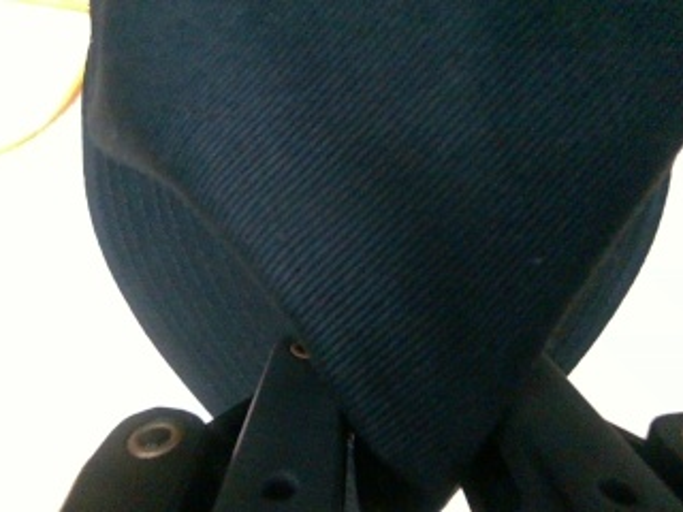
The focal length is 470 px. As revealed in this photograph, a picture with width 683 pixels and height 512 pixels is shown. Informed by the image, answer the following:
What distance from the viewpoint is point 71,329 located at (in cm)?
21.0

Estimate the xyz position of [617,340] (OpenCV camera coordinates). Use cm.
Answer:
(12.1, 3.7, 20.4)

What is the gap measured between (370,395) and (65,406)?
200 mm

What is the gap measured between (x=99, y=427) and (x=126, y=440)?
0.180 meters

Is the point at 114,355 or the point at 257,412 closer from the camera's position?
the point at 257,412

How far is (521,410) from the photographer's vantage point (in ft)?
0.215

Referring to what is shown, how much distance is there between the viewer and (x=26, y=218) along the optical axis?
209mm

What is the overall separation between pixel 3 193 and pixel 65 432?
0.373ft

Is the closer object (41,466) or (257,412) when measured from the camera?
(257,412)

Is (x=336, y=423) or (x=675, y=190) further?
(x=675, y=190)

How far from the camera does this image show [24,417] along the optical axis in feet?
0.693

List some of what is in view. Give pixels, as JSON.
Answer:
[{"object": "dark fabric", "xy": [395, 161]}]

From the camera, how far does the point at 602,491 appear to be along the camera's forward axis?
0.171 feet

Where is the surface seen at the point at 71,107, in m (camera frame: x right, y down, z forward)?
(-0.121, -0.067, 0.205)

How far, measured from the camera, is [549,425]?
0.062 metres

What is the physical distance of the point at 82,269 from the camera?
0.684 ft

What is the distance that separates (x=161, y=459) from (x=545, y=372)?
0.058 m

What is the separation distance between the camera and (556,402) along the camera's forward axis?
0.221ft
